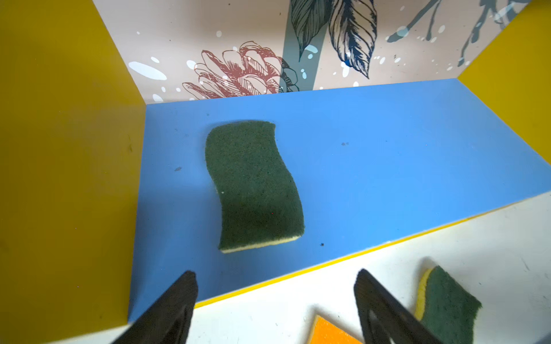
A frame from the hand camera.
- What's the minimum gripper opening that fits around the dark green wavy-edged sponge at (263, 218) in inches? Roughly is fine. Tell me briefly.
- Looks like 3 in.
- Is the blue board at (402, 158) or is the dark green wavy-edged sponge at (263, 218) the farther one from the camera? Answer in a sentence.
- I'd go with the blue board.
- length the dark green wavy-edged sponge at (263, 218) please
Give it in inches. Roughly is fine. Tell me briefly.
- Estimated 4 in.
